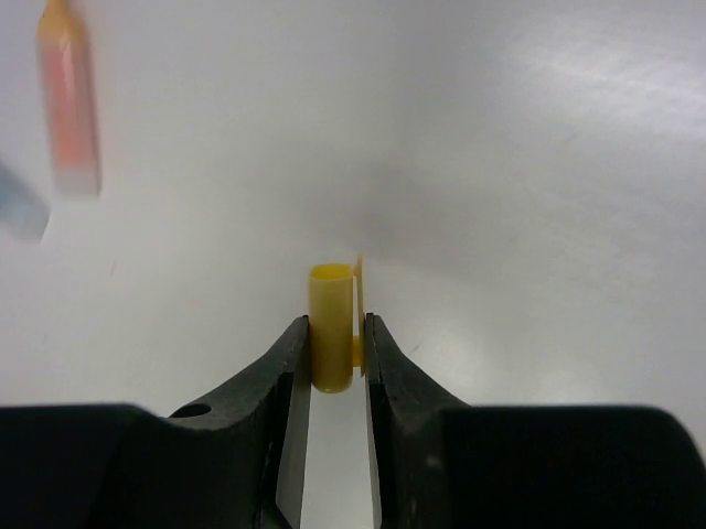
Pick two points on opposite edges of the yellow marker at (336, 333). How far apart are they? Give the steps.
Physical size: about 4.0 cm
Edge pixels: (336, 263), (336, 391)
Size in pixels = 391 - 263 = 128 px
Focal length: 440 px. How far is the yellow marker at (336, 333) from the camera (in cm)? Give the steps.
Depth = focal length * physical size / size in pixels = 440 * 4.0 / 128 = 13.8 cm
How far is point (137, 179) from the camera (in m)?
0.225
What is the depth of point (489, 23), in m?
0.160
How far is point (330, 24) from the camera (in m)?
0.177
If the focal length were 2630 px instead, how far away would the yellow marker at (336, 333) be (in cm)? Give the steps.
Depth = focal length * physical size / size in pixels = 2630 * 4.0 / 128 = 82.2 cm
